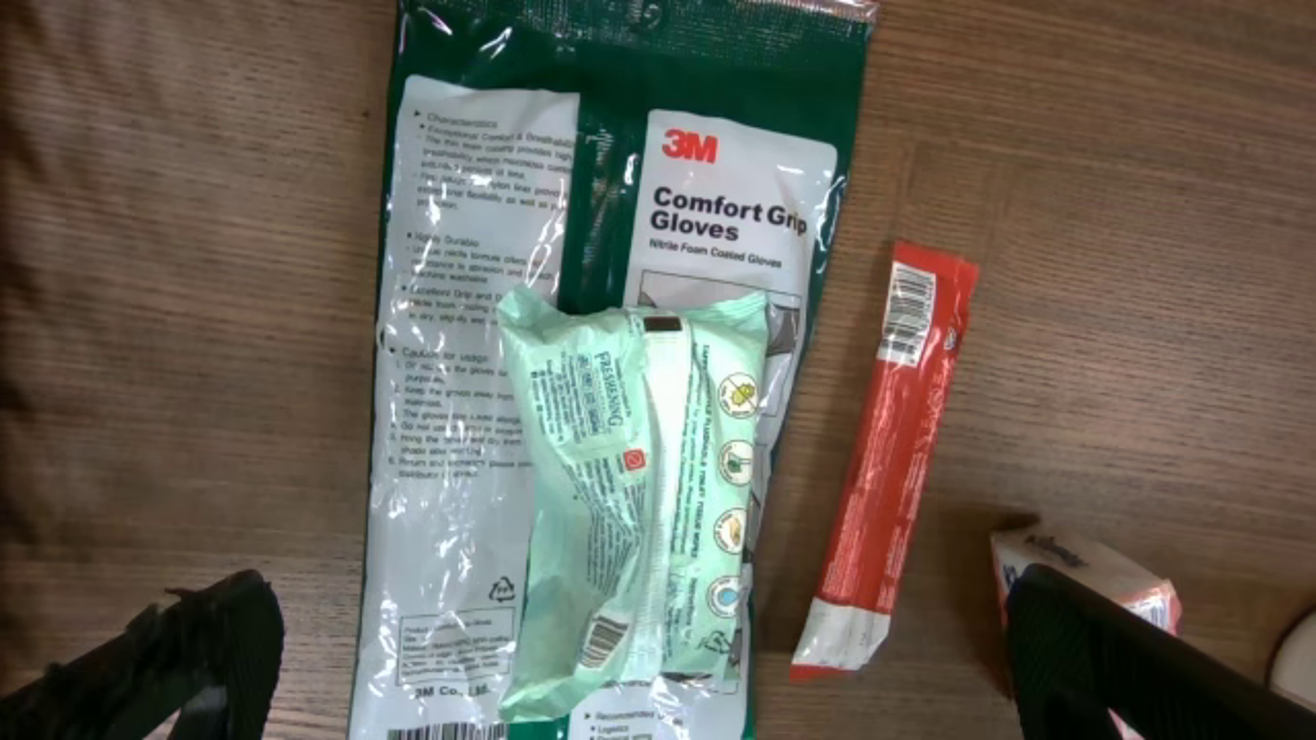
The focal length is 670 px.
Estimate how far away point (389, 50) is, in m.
0.199
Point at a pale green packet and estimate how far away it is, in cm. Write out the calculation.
Position in the image: (632, 379)
Edges: (633, 309), (633, 679)
Size in pixels = 679 − 309 = 370 px
Physical size ≈ 10.8 cm
Depth = focal length × physical size ÷ size in pixels = 670 × 10.8 ÷ 370 = 19.6 cm
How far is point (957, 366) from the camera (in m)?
0.233
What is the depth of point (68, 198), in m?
0.193
